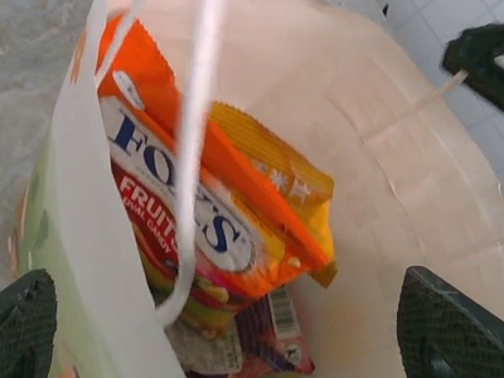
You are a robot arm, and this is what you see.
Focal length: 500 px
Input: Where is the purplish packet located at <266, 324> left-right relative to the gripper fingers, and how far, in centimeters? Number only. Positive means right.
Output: +2.6
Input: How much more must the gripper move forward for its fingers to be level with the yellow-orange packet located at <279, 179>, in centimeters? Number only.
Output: 9.1
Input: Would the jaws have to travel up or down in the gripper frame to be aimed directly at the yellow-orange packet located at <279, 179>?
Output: down
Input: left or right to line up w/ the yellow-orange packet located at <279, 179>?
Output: right
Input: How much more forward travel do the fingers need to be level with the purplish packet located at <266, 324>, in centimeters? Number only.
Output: 14.0
